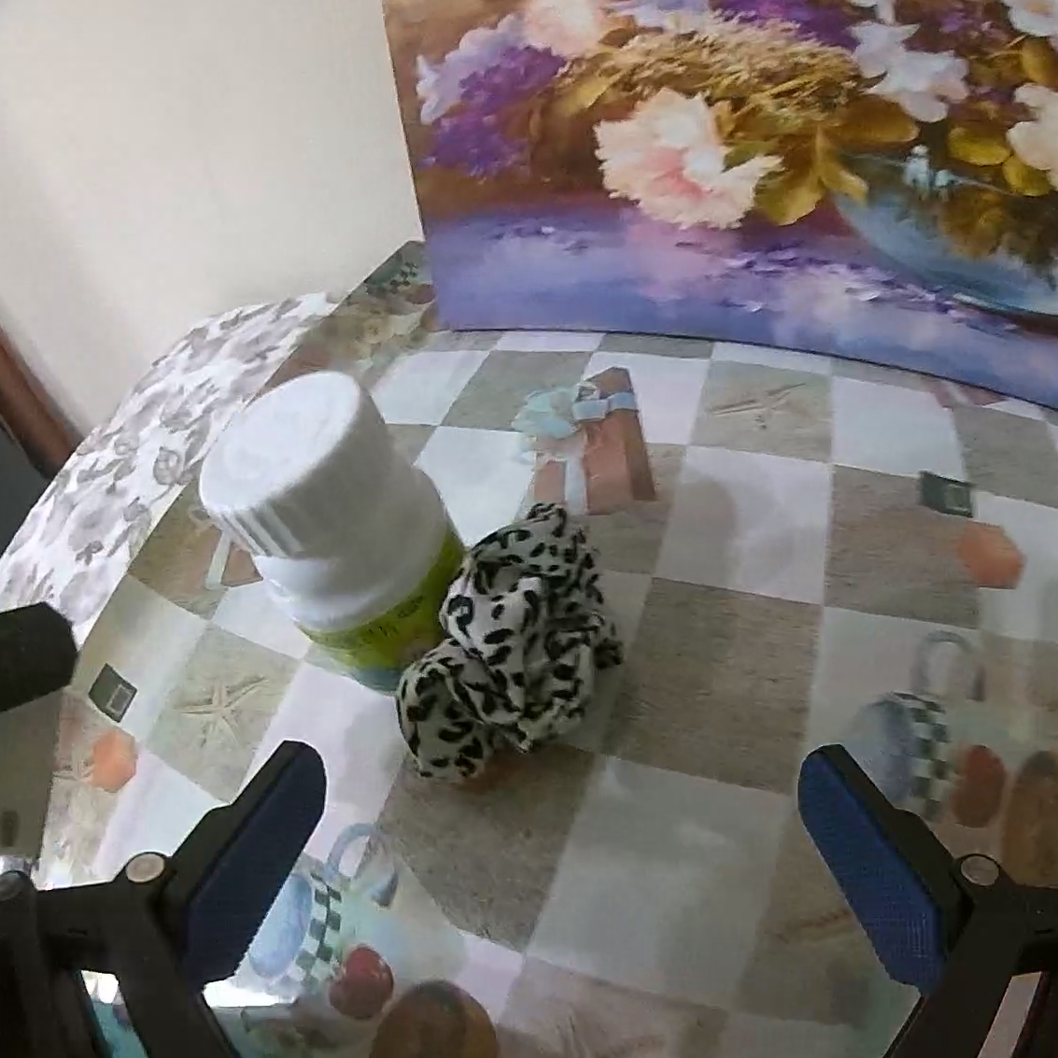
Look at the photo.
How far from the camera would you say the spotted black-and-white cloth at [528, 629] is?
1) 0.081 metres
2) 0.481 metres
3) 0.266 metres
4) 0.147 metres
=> 4
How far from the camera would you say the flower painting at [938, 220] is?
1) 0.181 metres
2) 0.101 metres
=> 1
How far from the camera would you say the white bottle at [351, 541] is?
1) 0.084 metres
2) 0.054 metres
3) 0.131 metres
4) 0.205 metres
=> 3
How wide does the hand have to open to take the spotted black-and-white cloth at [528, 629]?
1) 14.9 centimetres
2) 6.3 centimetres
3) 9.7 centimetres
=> 2
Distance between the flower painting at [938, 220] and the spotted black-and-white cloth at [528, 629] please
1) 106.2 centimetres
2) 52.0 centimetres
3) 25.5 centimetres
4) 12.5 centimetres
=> 3
